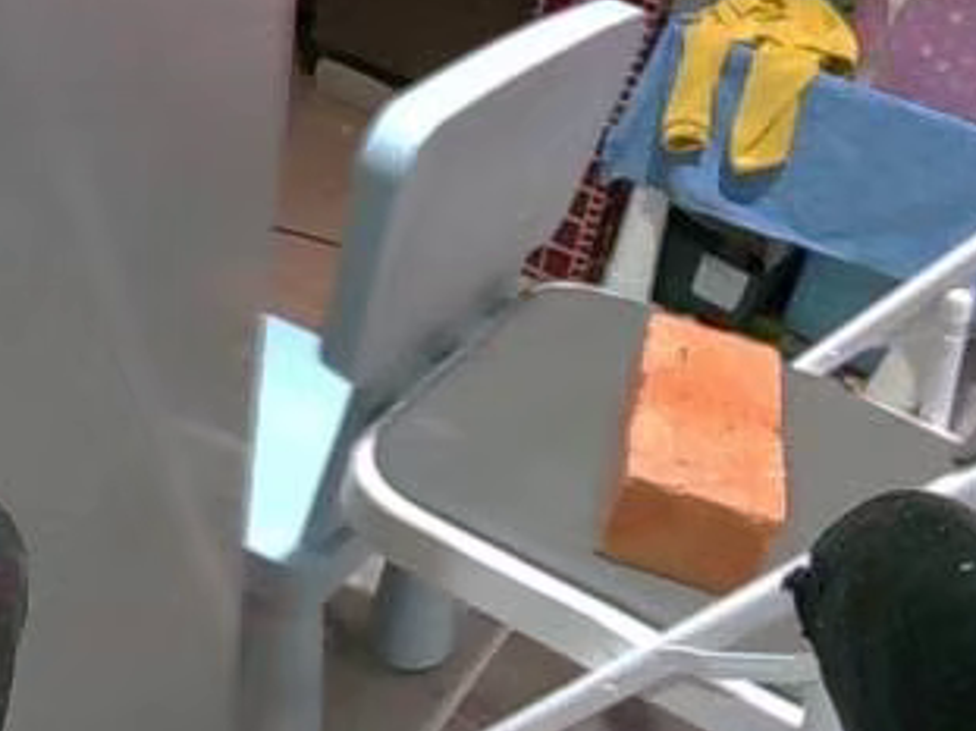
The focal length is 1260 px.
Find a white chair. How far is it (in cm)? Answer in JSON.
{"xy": [572, 421], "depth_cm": 85.2}
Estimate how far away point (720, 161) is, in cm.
161.3
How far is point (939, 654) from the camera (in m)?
0.083
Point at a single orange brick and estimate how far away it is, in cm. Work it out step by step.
Location: (698, 447)
Edges: (623, 441), (787, 467)
Size in pixels = √((787 - 623)² + (467 - 441)²) = 166 px
Actual size ≈ 10.3 cm
Distance = focal length × actual size / size in pixels = 1260 × 10.3 / 166 = 78.2 cm
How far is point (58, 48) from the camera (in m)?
0.366
